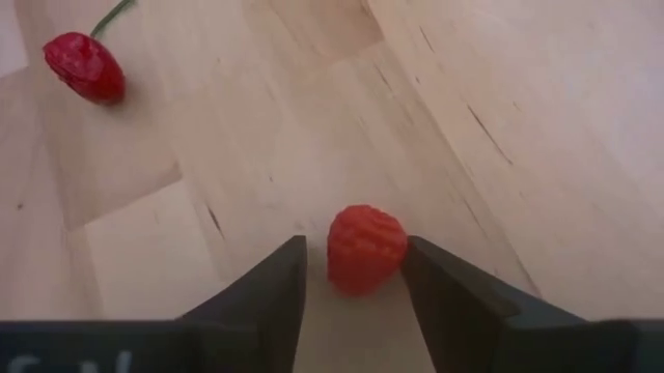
To fit around the red raspberry-like berry at (364,247), the fingers should spread 2.3 centimeters.
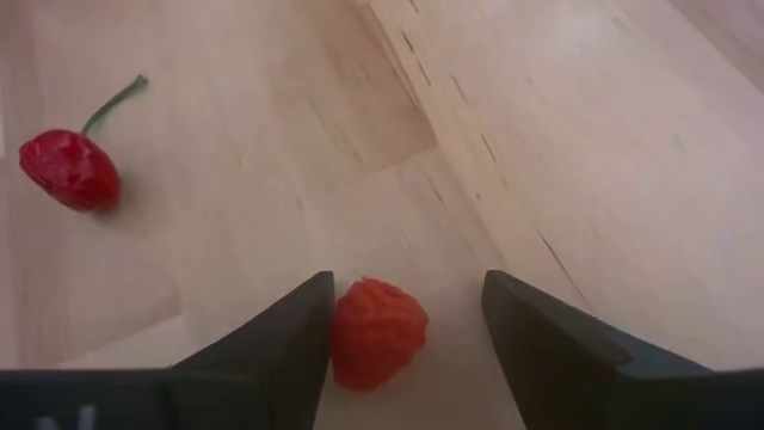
To fit around the red berry at (379,332), the fingers should spread 2.6 centimeters.
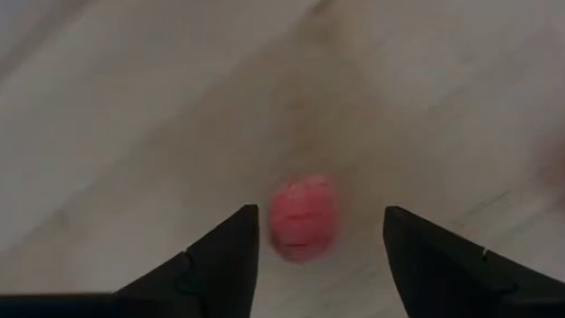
To fit around the pink berry at (304,218), the fingers should spread 2.2 centimeters.
